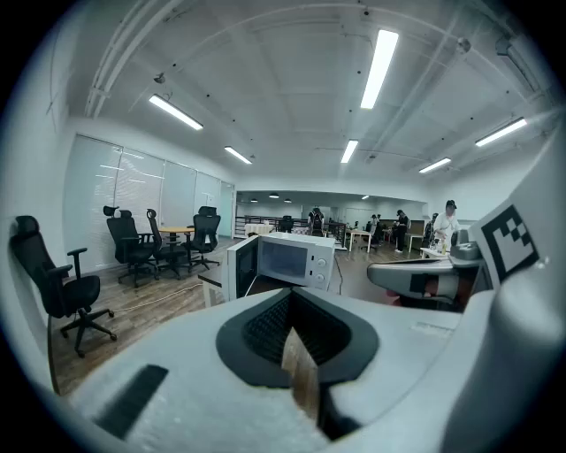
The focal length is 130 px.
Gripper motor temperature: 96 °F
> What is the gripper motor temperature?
96 °F
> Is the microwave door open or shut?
Open
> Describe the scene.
A wide fisheye view shows a large, bright room with a wood-look floor and long ceiling lights. A white microwave stands just beyond the gripper, with black office chairs and a round table to the left. Several people are standing in the background on the right.
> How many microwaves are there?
There is one microwave.
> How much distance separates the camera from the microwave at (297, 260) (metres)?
Roughly 0.73 m from the viewpoint.
